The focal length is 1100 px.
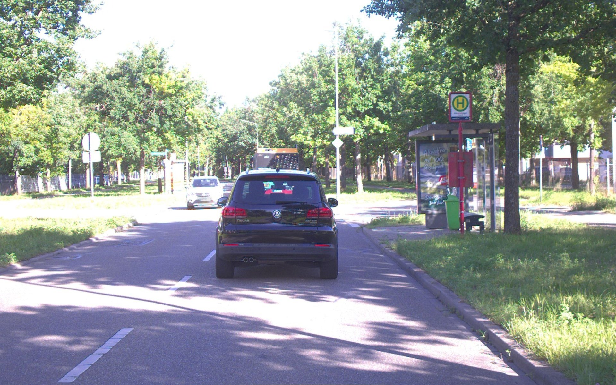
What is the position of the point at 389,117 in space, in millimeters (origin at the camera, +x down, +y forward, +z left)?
(-3981, 61804, -4663)

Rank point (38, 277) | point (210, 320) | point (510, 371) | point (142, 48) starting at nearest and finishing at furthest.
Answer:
point (510, 371)
point (210, 320)
point (38, 277)
point (142, 48)

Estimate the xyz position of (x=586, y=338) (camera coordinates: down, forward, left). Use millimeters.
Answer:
(1205, 8895, -2266)

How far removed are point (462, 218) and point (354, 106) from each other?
3770cm

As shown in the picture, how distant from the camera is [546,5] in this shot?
22.2 m

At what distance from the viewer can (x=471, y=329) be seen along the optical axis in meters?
11.3

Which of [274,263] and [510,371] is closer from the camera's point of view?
[510,371]

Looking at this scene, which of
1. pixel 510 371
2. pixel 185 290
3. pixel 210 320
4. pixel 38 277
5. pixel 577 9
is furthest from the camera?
pixel 577 9

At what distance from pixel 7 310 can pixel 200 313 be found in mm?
2621

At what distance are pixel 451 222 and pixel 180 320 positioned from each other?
17.1 metres

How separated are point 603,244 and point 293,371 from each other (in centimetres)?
1225

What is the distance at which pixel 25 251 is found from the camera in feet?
71.8

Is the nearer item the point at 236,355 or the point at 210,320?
the point at 236,355

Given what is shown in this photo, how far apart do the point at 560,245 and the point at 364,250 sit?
433cm

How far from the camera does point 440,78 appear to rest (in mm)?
67417

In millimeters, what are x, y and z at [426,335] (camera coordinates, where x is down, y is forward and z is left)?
(1424, 10753, -1181)

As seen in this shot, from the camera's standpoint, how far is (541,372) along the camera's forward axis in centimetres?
832

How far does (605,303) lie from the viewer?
434 inches

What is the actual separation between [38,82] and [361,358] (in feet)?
70.2

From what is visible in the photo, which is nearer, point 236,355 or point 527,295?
point 236,355

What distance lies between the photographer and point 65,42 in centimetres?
2957

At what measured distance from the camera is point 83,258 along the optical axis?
21.8 metres

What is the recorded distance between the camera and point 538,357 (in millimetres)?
8686
